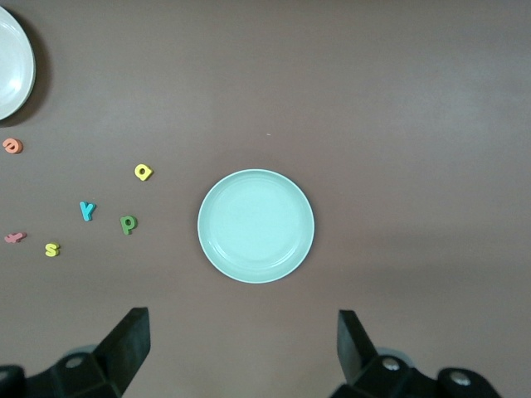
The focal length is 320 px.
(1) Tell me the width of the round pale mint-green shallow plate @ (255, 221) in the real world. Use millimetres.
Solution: ~199 mm
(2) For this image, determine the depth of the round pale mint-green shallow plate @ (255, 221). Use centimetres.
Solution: ~56.6 cm
